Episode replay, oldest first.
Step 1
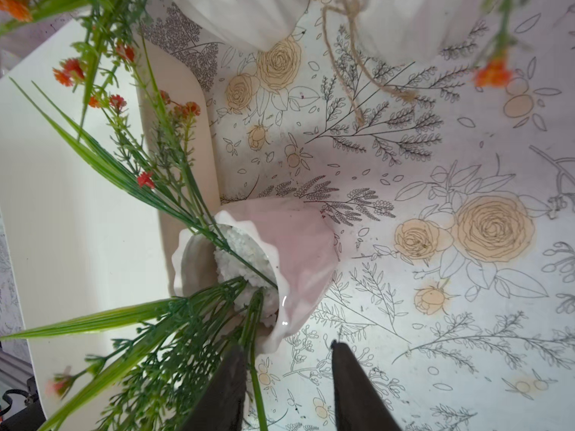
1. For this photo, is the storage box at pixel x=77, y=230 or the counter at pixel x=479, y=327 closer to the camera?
the counter
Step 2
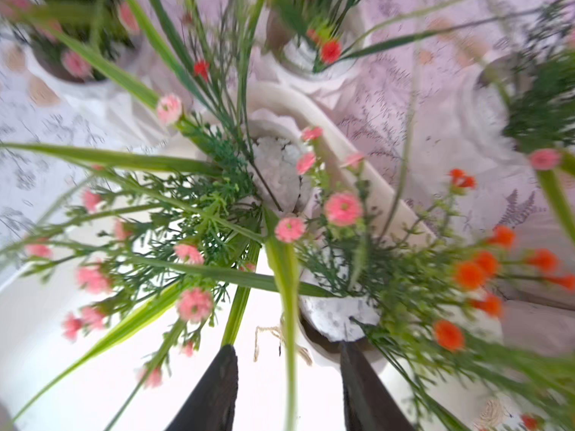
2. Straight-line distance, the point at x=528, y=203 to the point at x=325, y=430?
about 28.5 cm
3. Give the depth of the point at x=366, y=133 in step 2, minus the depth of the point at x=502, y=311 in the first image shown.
10.1 cm
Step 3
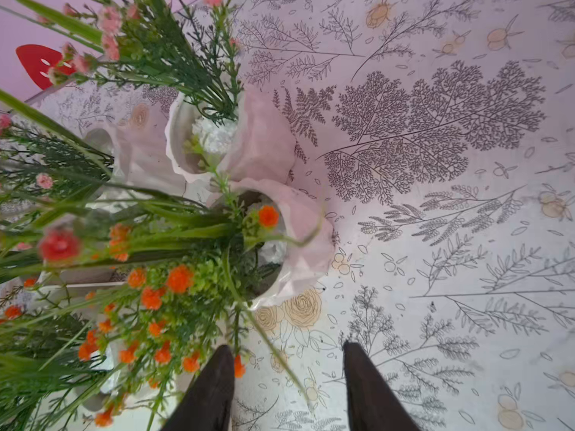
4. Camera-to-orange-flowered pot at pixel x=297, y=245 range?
about 15.8 cm
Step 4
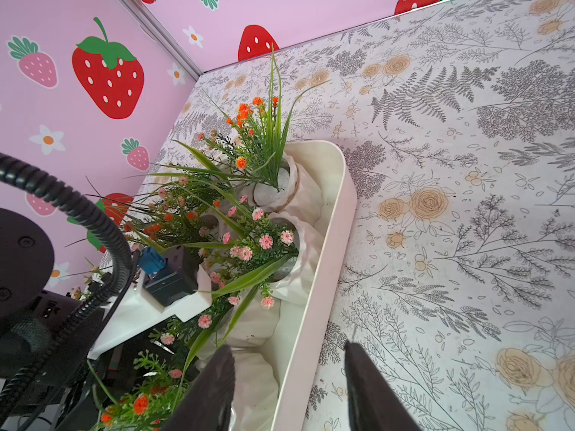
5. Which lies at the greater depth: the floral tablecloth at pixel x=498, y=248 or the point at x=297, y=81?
the point at x=297, y=81
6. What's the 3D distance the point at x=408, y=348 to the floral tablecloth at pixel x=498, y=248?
about 12.7 cm
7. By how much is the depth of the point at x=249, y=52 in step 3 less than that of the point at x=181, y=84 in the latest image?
56.2 cm
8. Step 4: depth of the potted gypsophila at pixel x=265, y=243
about 21.0 cm
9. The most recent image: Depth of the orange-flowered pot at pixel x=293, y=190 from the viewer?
about 32.0 cm
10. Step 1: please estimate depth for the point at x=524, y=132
about 14.4 cm
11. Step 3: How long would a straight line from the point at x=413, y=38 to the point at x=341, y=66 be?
about 6.1 cm
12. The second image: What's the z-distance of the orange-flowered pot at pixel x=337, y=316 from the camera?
about 16.3 cm
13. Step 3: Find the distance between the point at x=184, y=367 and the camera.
about 11.2 cm
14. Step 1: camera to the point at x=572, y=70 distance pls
about 13.2 cm
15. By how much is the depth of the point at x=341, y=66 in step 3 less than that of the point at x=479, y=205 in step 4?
3.7 cm
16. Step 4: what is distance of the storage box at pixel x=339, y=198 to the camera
about 27.5 cm
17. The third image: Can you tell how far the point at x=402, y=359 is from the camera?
about 19.7 cm
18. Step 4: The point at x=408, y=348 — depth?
about 25.5 cm
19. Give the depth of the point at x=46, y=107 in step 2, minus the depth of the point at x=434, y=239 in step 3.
5.0 cm
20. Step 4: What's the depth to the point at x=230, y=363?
about 9.1 cm
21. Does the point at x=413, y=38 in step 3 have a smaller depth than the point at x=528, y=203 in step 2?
yes
